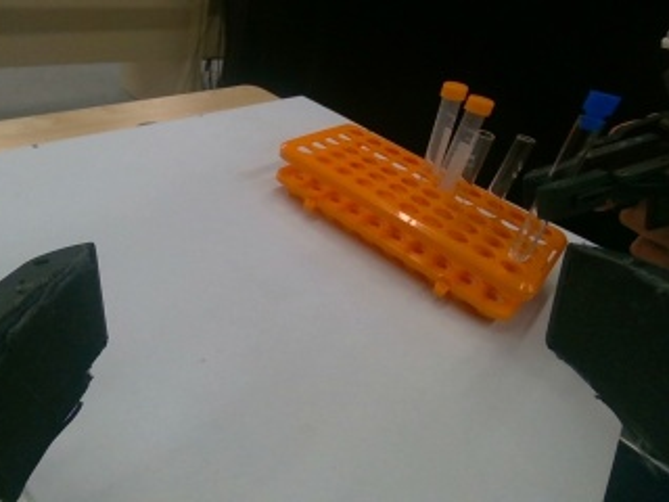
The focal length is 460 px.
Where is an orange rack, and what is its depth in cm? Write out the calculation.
Location: (362, 183)
Edges: (281, 152), (542, 283)
Size in the image = √((542 − 281)² + (283 − 152)²) = 292 px
Physical size ≈ 23.8 cm
Depth = focal length × physical size ÷ size in the image = 460 × 23.8 ÷ 292 = 37.5 cm
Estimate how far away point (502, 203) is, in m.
0.412
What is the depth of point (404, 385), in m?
0.290
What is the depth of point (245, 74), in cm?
148.0
